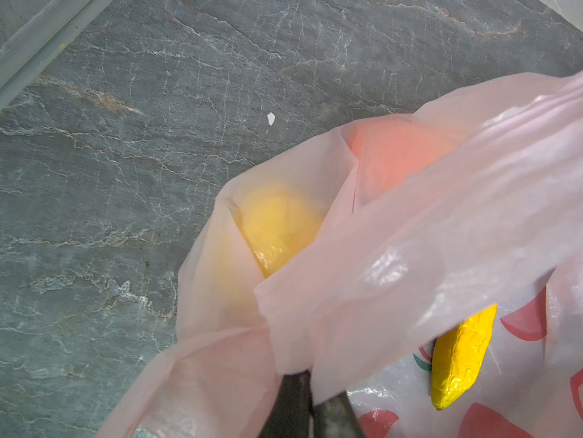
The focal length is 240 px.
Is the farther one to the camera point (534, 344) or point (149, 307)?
point (534, 344)

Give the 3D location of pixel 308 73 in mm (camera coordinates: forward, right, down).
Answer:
(211, 16, -120)

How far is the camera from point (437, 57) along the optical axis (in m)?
0.235

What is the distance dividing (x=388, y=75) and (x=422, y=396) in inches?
9.99

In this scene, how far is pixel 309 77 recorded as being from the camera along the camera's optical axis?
211 mm

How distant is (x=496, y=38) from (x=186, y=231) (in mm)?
374

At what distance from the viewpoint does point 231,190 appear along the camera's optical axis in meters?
0.182

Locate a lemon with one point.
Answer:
(279,227)

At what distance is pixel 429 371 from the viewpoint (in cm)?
17.6

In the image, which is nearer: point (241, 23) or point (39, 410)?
point (39, 410)

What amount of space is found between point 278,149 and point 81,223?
0.138 m

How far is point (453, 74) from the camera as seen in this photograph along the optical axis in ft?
0.767

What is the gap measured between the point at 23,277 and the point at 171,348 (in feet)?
0.313

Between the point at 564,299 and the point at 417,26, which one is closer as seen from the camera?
the point at 564,299

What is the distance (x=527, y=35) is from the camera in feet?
0.856

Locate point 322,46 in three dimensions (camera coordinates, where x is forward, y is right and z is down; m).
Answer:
(0.218, 0.029, -0.149)

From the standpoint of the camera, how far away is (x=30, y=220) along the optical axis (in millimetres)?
168

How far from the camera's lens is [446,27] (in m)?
0.244
